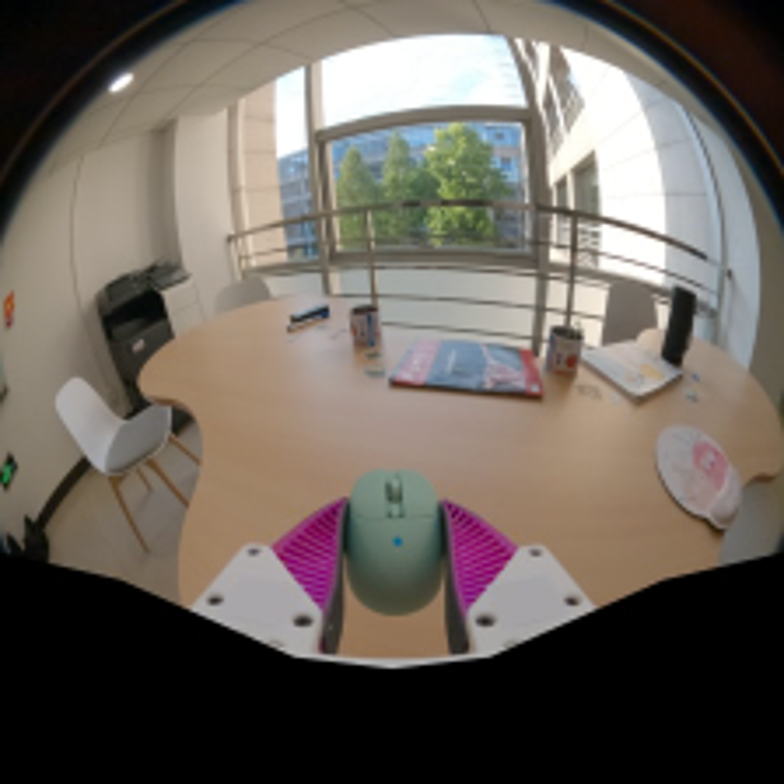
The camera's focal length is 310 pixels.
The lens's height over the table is 28.9 cm.
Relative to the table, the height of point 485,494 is 0.0 cm.
